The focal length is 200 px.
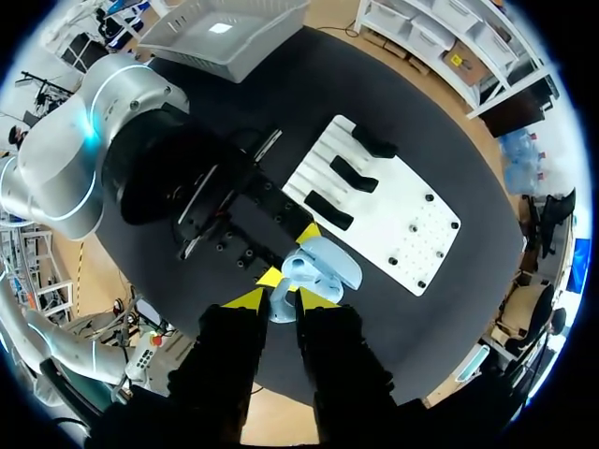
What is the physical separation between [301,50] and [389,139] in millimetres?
239

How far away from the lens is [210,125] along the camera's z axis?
0.952 feet

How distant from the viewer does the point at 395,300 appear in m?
0.277

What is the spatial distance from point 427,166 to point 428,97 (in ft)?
0.513

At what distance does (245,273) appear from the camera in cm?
29.1

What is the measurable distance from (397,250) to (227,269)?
10.43 inches

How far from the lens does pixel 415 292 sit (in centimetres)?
26.9

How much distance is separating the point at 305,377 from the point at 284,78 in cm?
55.4

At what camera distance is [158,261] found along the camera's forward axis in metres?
0.300

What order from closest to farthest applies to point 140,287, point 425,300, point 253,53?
point 253,53
point 425,300
point 140,287

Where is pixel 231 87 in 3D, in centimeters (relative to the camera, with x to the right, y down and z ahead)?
(-10.0, -23.3, 28.6)

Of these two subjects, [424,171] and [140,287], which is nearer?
[424,171]

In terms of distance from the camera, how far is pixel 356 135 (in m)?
0.246

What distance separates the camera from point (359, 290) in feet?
0.923

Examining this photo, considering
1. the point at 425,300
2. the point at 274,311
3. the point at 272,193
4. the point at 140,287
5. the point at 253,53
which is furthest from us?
the point at 140,287

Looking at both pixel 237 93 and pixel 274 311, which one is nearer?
pixel 274 311

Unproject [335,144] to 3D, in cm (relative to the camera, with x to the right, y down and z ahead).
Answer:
(7.0, -10.8, 27.1)

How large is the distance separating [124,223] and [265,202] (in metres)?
0.358

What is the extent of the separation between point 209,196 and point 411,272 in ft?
1.013

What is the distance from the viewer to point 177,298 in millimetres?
300

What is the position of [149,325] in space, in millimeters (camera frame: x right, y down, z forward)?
(-772, 601, 779)

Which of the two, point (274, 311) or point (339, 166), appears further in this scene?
point (339, 166)

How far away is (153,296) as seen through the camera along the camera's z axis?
0.997 feet
